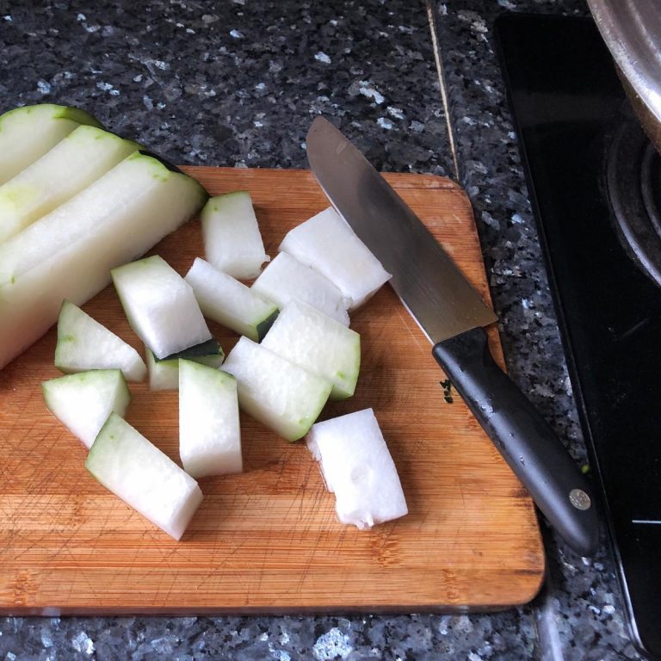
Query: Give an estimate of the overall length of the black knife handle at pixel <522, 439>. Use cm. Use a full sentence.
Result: End to end, the black knife handle at pixel <522, 439> spans about 12.3cm.
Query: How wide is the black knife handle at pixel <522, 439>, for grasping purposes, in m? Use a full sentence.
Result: The real-world width of the black knife handle at pixel <522, 439> is close to 0.026m.
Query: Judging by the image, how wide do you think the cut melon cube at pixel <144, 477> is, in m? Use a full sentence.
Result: The true width of the cut melon cube at pixel <144, 477> is 0.029m.
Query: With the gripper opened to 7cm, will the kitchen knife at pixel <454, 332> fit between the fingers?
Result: yes
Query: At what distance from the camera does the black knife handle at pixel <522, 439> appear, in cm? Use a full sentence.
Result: The camera is separated from the black knife handle at pixel <522, 439> by 53.1cm.
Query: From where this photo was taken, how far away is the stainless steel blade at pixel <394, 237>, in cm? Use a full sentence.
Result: From where the picture was taken, the stainless steel blade at pixel <394, 237> is about 62.0cm away.
